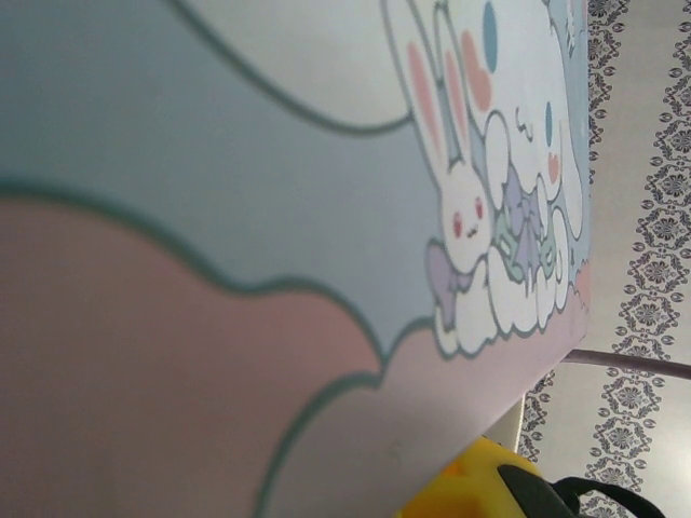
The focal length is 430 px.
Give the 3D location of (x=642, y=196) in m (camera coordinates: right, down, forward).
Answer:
(0.421, -0.091, 0.580)

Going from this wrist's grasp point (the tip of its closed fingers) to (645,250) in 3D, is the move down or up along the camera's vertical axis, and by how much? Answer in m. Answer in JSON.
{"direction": "up", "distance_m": 0.050}

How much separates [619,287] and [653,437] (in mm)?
209

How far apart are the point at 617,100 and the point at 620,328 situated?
32.0 cm

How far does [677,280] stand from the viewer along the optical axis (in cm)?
56.7

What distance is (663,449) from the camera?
1.879 feet

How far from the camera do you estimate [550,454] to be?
0.619 meters

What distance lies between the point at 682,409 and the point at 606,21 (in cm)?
54.7

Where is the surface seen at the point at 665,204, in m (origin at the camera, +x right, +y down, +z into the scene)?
(0.445, -0.079, 0.571)

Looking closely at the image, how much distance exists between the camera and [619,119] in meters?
0.589

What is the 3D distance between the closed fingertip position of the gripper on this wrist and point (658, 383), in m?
0.663

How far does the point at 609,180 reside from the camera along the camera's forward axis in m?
0.593

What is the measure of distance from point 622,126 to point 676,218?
0.475 ft

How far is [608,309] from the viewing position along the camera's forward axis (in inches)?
23.39

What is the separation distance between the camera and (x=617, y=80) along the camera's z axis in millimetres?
590

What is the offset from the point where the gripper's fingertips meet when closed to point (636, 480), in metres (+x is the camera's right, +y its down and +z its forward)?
(0.413, 0.269, 0.489)

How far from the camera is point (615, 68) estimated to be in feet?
1.936

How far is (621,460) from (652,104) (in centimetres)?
49.6

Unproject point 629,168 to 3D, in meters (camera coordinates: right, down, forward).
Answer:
(0.406, -0.131, 0.585)

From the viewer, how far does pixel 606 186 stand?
1.951 feet

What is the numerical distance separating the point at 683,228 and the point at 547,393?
291 millimetres
